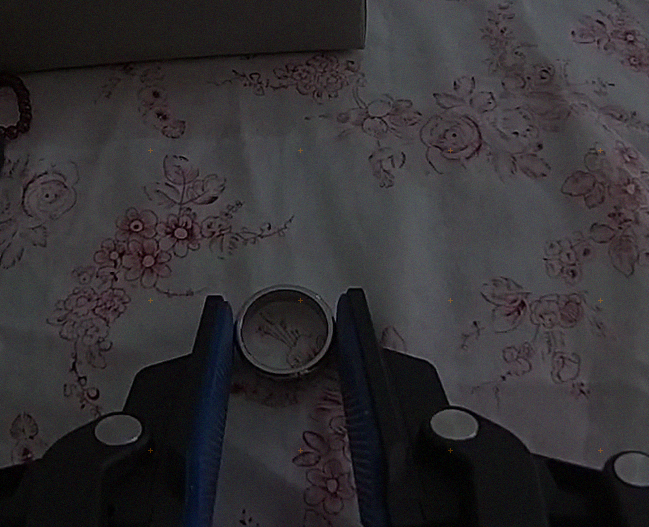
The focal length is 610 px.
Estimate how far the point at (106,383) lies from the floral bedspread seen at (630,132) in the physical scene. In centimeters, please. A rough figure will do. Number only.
15
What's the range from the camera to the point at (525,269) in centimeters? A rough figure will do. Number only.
14
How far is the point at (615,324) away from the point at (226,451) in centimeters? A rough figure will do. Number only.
9
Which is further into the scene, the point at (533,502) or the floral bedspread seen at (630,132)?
floral bedspread seen at (630,132)
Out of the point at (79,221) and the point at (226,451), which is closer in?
point at (226,451)
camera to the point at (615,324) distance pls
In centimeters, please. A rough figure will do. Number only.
13
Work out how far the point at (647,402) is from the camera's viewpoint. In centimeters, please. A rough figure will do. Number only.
12
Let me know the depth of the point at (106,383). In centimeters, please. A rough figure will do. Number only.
13
